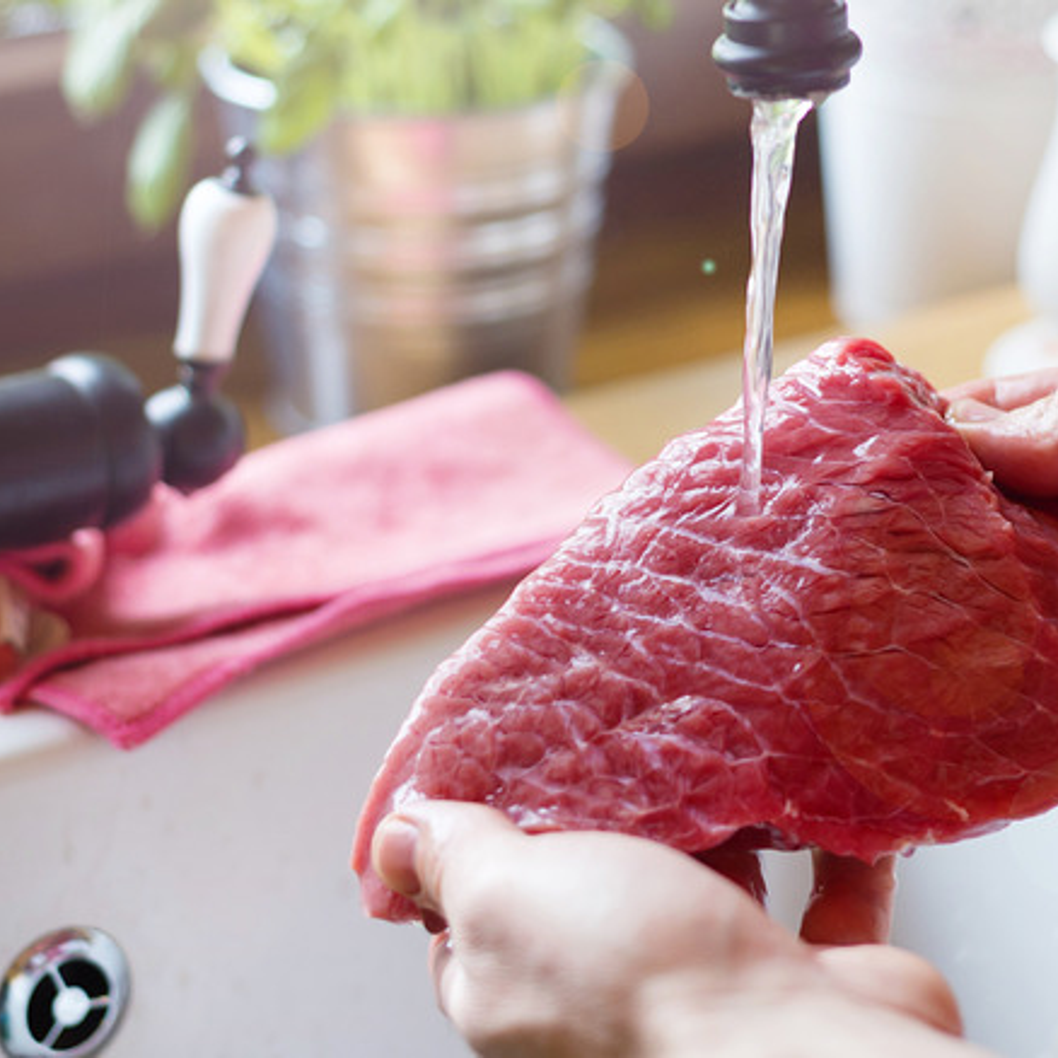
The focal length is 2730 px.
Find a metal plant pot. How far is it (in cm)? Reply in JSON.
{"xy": [428, 240], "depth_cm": 101.9}
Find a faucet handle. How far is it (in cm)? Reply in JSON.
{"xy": [211, 322], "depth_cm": 86.4}
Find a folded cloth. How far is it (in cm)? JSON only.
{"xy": [283, 556], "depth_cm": 89.3}
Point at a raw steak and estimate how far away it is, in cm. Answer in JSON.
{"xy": [805, 646], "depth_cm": 70.1}
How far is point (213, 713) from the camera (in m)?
0.825
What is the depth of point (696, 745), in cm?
68.5
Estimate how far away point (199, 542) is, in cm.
90.1
